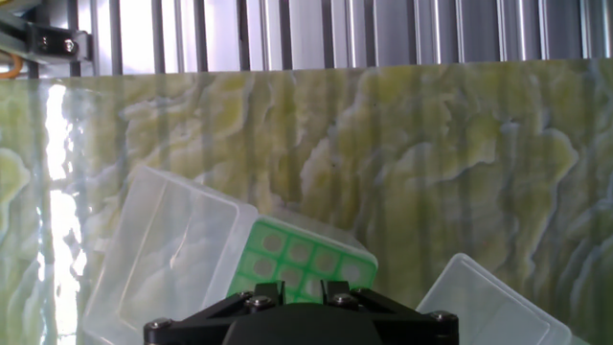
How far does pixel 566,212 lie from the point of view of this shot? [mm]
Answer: 403 millimeters.
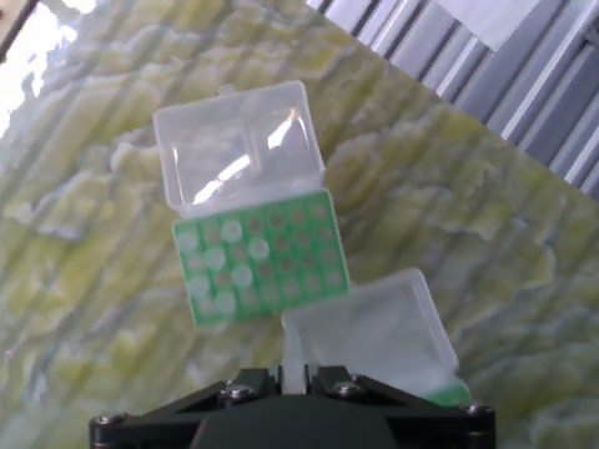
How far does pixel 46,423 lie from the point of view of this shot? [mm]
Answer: 569 millimeters.
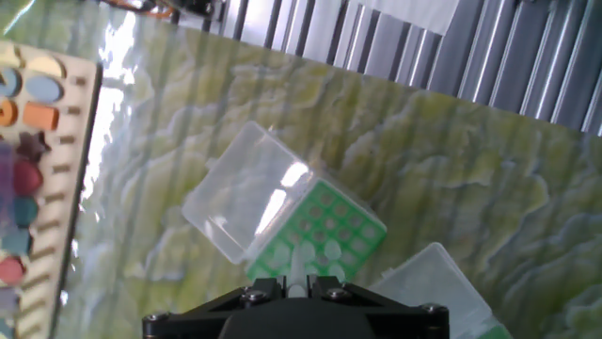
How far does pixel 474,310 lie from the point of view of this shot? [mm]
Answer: 455 millimeters.
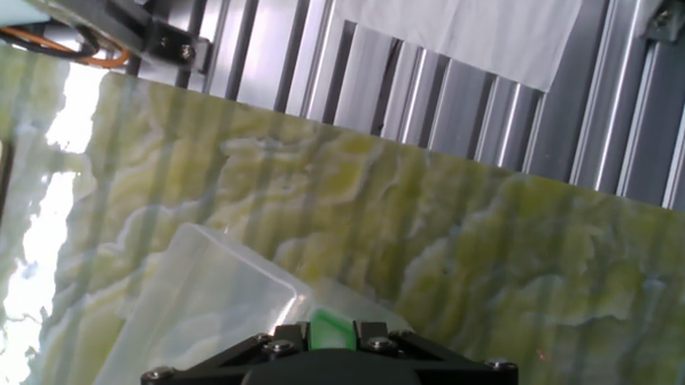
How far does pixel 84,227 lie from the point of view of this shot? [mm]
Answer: 412 millimeters.
